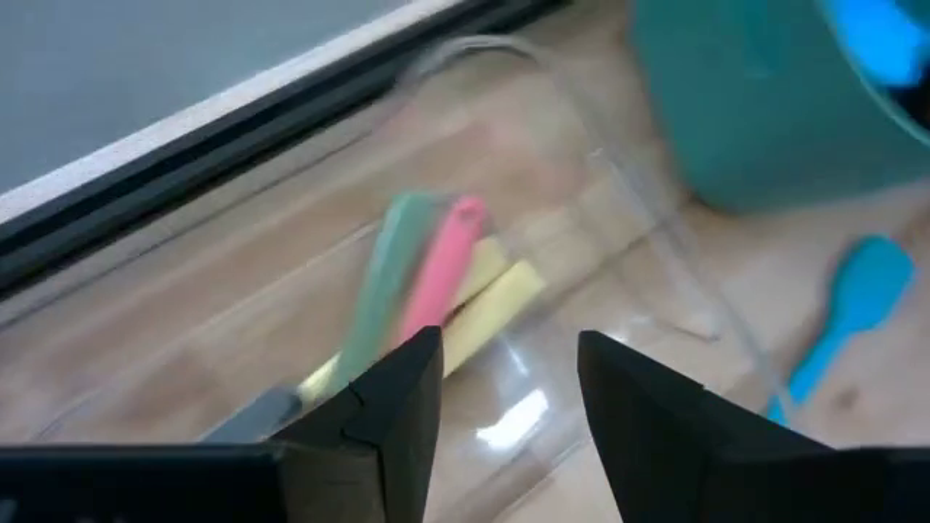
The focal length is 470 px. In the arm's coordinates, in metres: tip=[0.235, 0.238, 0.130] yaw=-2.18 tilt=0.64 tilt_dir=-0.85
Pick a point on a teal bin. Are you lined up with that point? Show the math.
Teal bin: at (770, 100)
Going straight down, the gripper lands at: (449, 373)
Offset right in the picture ≈ 0.117 m
Offset up in the picture ≈ 0.102 m
Picture right, in the arm's axes = (cos(yaw), sin(yaw)) = (cos(-2.18), sin(-2.18)) = (-0.572, -0.820)
Picture up, in the arm's axes = (-sin(yaw), cos(yaw)) = (0.820, -0.572)
Move = offset right * picture right + offset up * picture up = 0.117 * (-0.572, -0.820) + 0.102 * (0.820, -0.572) = (0.017, -0.154) m
Target = tip + move = (0.235, 0.238) + (0.017, -0.154) = (0.252, 0.084) m
Length of the move = sqrt(0.017^2 + (-0.154)^2) = 0.155 m
Lined up (within 0.02 m)? 0.155 >= 0.02, so no
